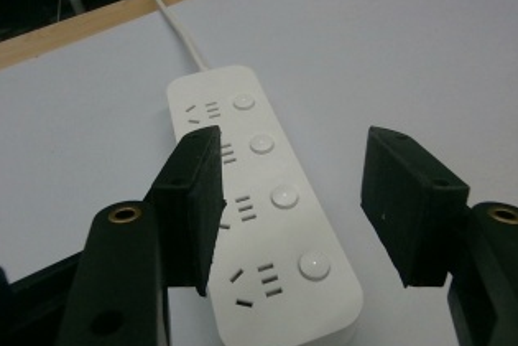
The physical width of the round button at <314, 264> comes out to 14 mm.
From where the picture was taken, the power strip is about 167 mm away.
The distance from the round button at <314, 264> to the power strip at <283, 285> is 18 mm.
